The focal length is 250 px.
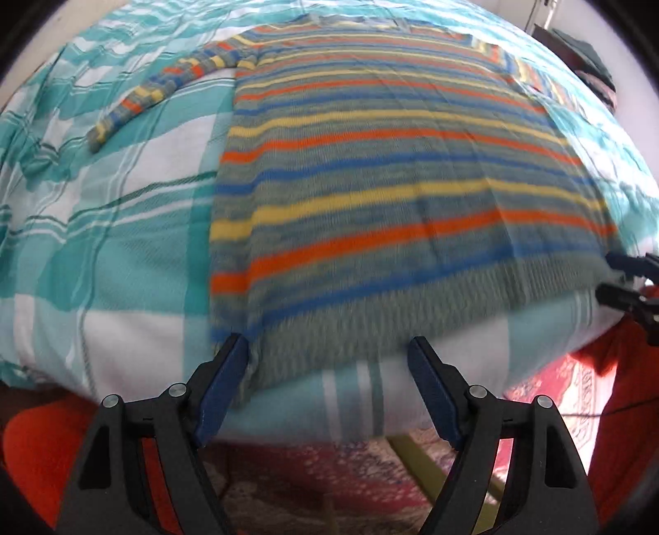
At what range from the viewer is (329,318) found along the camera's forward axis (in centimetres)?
10.8

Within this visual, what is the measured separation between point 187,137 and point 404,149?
0.168 meters

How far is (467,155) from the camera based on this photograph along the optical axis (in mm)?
148

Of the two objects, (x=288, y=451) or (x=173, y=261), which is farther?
(x=288, y=451)

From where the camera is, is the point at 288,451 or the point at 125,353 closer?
the point at 125,353

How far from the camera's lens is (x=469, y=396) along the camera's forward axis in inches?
2.62

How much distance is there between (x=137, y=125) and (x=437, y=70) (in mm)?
338

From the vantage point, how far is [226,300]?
0.112 m

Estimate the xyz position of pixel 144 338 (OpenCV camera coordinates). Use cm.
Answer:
(-9.4, 3.6, 10.1)

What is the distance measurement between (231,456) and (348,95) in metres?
0.701

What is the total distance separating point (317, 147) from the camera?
5.91 inches

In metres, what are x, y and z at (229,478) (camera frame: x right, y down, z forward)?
(-0.246, 0.518, 0.427)

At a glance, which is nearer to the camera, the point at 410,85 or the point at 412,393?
the point at 412,393

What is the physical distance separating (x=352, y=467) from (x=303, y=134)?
62.7 cm

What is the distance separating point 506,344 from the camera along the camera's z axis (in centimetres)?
10.7

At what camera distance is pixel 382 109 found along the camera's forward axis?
16.6 centimetres

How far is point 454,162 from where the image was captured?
0.145m

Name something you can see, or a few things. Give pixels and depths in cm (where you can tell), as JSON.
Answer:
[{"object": "teal checked cover", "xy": [103, 255]}, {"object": "striped sweater", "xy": [392, 173], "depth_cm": 14.1}]
